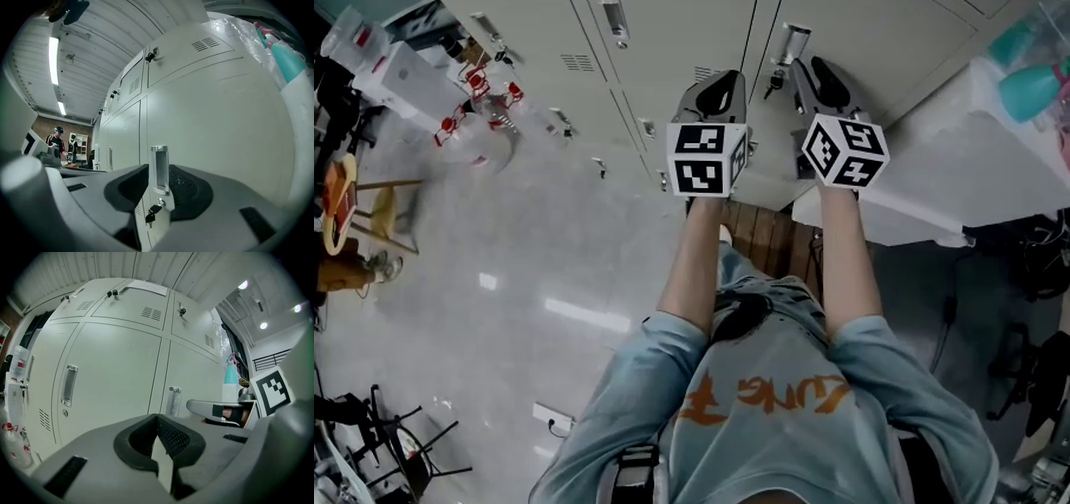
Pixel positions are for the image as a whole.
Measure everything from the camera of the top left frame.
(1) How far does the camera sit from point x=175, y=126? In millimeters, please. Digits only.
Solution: 137
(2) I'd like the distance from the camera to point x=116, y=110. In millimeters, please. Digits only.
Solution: 360
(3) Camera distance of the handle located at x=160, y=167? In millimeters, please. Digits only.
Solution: 140
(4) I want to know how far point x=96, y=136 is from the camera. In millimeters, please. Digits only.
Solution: 2976
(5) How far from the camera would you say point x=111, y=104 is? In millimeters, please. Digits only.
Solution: 454
